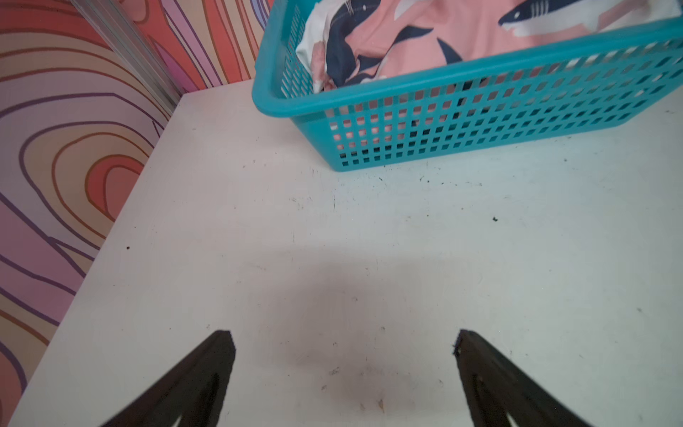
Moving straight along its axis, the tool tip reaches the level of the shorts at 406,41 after 16 cm.
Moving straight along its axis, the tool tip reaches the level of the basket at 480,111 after 14 cm.
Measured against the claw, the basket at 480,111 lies right.
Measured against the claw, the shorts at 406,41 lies right.
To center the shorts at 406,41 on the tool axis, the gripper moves 5 cm right and 11 cm up.
